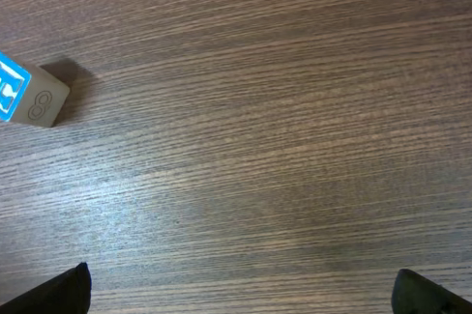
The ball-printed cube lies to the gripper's left.
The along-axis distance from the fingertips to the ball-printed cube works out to 0.103 meters.
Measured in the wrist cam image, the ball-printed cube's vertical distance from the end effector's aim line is 0.040 meters up.
